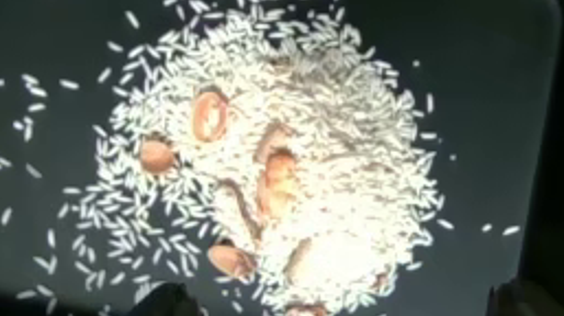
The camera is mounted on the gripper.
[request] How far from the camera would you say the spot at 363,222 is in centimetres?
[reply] Approximately 27.7 centimetres.
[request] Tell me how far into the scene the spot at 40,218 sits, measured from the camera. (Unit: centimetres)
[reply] Approximately 28.0 centimetres.
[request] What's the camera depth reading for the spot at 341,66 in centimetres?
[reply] Approximately 27.2 centimetres.
